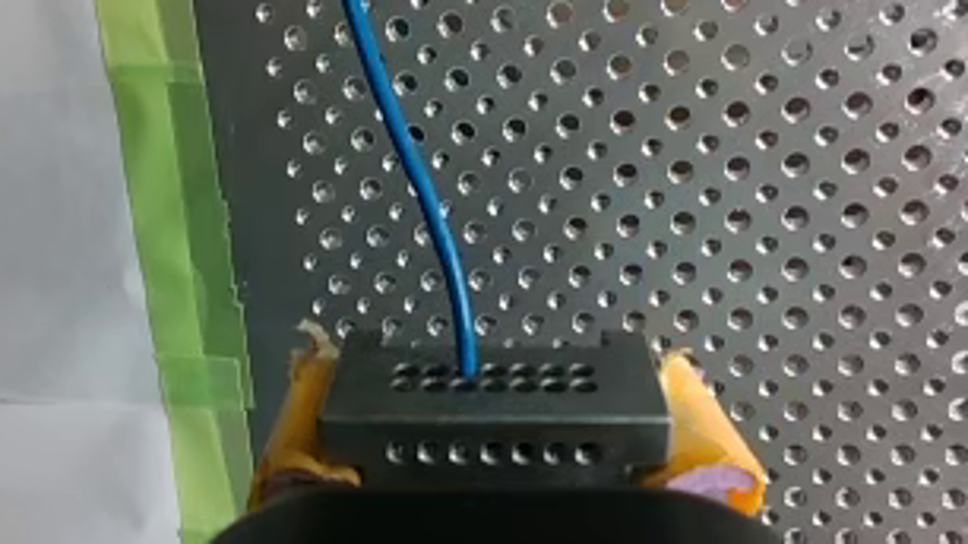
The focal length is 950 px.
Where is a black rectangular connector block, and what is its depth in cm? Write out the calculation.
Pixel: (555, 422)
Endpoints: (324, 409), (665, 409)
Apparent size = 665 − 324 = 341 px
Physical size ≈ 3.9 cm
Depth = focal length × physical size ÷ apparent size = 950 × 3.9 ÷ 341 = 10.9 cm
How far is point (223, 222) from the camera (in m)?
0.39
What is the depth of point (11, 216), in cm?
42.0
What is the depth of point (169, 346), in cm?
42.1
